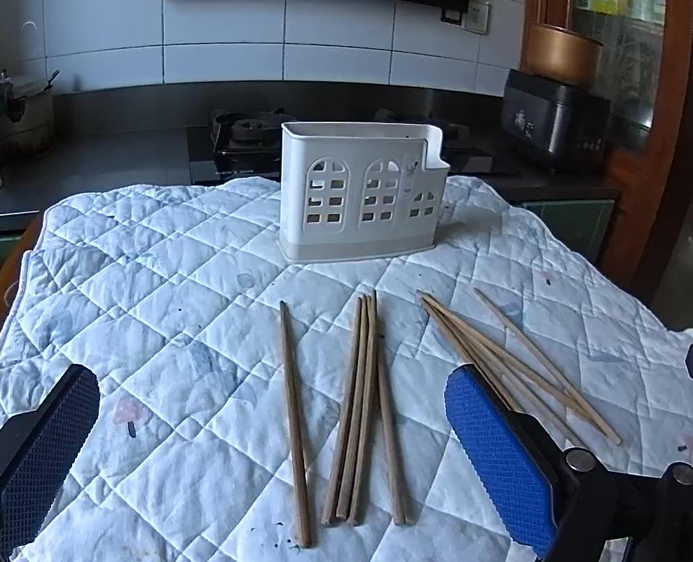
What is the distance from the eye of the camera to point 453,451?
28.6cm

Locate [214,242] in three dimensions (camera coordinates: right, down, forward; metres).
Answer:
(-0.156, -0.045, 0.492)

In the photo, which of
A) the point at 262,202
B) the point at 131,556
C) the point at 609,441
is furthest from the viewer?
the point at 262,202

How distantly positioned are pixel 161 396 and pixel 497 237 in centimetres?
48.1

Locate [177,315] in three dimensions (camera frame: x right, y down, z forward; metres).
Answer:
(-0.152, 0.034, 0.372)

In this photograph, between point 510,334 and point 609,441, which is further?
point 510,334

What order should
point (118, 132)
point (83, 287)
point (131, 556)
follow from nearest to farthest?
point (131, 556)
point (83, 287)
point (118, 132)

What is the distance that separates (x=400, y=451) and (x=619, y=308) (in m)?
0.358

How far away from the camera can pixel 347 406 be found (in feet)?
0.993

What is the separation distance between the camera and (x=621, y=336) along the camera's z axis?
16.39 inches

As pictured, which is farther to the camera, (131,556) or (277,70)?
(277,70)

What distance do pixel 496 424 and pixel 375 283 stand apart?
372 millimetres

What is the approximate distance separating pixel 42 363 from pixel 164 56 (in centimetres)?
95.7

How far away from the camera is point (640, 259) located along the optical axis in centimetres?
105.1

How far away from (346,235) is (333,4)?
89.5 cm

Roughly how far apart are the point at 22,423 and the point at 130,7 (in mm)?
1156

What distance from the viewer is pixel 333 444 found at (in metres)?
0.283

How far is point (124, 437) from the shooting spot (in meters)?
0.254

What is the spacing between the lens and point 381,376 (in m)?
0.337

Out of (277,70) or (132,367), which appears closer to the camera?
(132,367)

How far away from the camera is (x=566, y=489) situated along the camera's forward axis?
70mm

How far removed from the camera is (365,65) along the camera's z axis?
115.6cm

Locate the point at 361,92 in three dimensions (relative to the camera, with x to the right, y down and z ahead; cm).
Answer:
(5.8, -54.2, 116.9)
